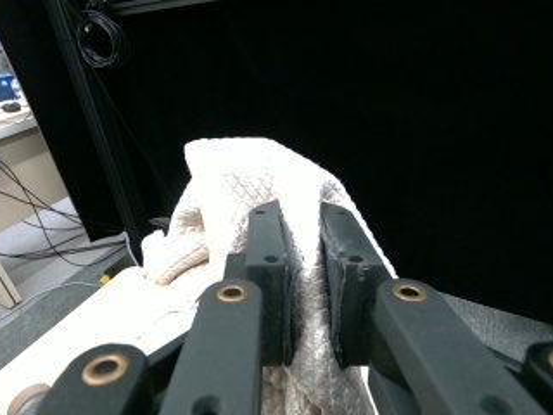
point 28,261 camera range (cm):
188.1
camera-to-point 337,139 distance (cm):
109.3
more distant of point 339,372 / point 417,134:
point 417,134
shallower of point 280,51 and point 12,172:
point 280,51
